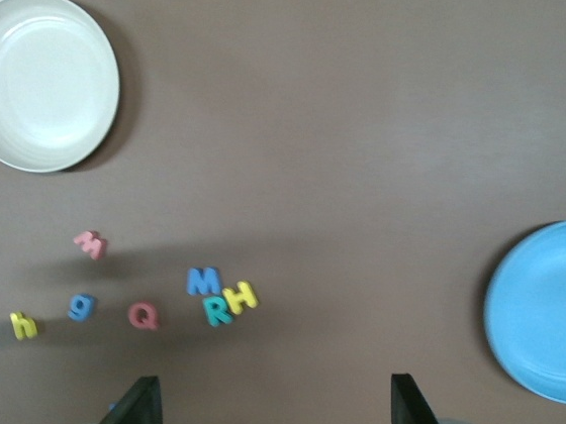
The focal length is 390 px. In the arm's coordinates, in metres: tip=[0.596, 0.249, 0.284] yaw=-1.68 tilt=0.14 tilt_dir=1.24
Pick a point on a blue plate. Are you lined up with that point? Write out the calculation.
Blue plate: at (555, 296)
Going straight down, the gripper lands at: (324, 268)
Error right in the image ~ 0.249 m
Error up in the image ~ -0.028 m
Image right, in the arm's axes = (cos(yaw), sin(yaw)) = (cos(-1.68), sin(-1.68)) = (-0.109, -0.994)
Image up, in the arm's axes = (-sin(yaw), cos(yaw)) = (0.994, -0.109)
Move = error right * image right + error up * image up = 0.249 * (-0.109, -0.994) + (-0.028) * (0.994, -0.109) = (-0.055, -0.244) m
New position = tip + move = (0.596, 0.249) + (-0.055, -0.244) = (0.541, 0.005) m
Length of the move = sqrt((-0.055)**2 + (-0.244)**2) = 0.250 m
Lined up (within 0.02 m)? 0.250 >= 0.02, so no
